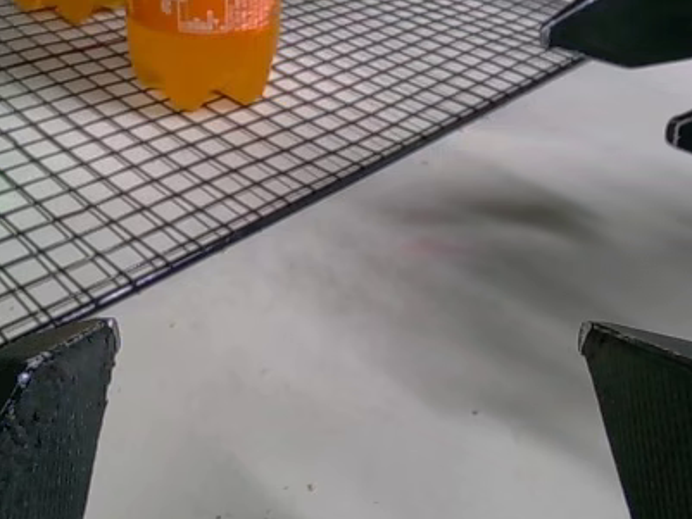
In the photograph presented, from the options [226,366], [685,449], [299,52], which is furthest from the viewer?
[299,52]

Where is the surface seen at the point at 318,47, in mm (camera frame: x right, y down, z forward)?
(-14, -104, 340)

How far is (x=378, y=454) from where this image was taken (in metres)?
0.154

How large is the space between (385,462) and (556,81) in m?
0.242

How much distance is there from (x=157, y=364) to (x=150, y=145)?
0.373 feet

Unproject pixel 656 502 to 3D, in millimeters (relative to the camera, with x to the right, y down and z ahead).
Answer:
(38, 30, 84)

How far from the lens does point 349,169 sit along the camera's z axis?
0.253m

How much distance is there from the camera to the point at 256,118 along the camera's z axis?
0.277 m

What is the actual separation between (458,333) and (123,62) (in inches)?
8.13

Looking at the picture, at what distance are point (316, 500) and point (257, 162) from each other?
0.141m

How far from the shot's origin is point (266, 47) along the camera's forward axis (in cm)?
27.2

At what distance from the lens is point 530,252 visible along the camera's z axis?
224 mm

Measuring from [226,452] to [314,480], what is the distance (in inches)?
0.81

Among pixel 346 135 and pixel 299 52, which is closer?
pixel 346 135

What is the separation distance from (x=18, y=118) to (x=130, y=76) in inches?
2.21

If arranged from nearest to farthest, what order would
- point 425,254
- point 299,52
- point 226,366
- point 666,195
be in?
point 226,366 < point 425,254 < point 666,195 < point 299,52

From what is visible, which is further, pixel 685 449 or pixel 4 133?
pixel 4 133

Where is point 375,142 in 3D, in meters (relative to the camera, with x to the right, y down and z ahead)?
(0.011, -0.046, 0.271)

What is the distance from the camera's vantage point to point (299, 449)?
153mm

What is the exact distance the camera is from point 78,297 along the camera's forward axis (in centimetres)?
18.4

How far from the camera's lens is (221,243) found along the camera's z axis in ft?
0.688

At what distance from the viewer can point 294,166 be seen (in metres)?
0.251

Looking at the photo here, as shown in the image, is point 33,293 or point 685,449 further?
point 33,293
